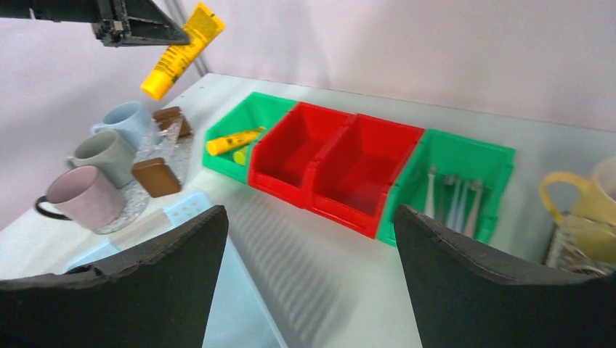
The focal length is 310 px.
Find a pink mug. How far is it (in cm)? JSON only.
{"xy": [82, 193], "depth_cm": 50.9}
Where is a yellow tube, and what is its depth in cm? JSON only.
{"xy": [204, 25], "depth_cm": 42.6}
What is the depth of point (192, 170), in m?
0.635
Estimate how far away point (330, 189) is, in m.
0.508
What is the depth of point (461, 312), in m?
0.083
